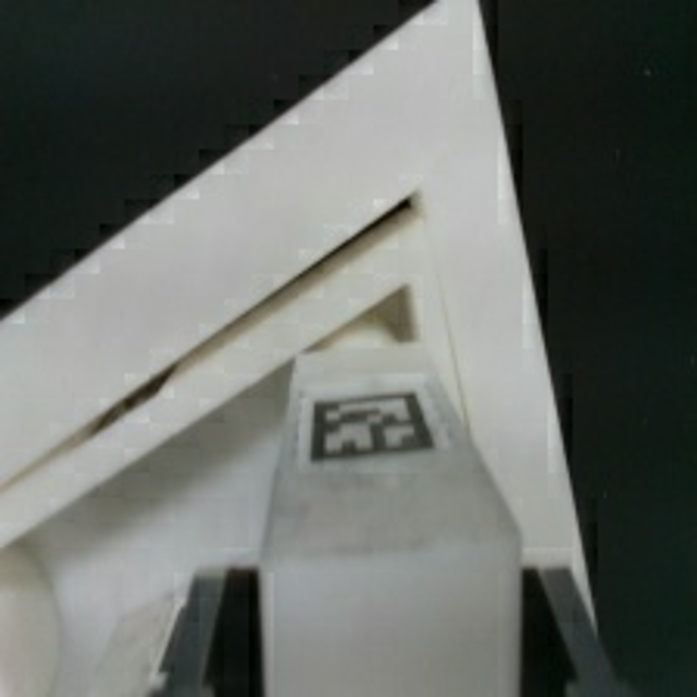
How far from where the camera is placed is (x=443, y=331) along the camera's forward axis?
112 millimetres

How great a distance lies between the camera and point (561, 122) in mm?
135

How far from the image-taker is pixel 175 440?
5.47 inches

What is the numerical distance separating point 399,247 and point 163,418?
0.191 feet

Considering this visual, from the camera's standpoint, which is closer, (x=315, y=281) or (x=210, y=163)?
(x=315, y=281)

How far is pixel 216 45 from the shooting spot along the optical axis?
13.2cm

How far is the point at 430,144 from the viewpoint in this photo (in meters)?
0.107

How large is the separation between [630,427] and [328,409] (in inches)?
4.12

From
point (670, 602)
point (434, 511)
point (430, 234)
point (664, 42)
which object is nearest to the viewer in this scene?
point (434, 511)

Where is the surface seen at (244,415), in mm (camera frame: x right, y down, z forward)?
(-31, 11, 139)

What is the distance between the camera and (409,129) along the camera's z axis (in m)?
0.107

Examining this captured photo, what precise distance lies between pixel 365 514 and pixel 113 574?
109 mm

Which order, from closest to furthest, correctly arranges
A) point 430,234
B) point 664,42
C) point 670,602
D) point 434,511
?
point 434,511 < point 430,234 < point 664,42 < point 670,602

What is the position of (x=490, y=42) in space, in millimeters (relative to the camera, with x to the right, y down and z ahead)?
(37, -46, 132)

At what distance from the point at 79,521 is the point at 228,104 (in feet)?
0.258

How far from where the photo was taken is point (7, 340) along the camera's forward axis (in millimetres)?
110

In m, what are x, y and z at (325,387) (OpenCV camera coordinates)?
(-0.006, 0.005, 0.098)

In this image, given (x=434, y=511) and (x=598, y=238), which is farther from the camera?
(x=598, y=238)

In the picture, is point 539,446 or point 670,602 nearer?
point 539,446

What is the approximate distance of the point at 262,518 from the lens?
0.466 ft

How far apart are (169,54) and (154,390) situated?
5.2 cm

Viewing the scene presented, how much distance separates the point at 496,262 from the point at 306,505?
0.063 metres

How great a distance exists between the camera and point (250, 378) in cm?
11.2
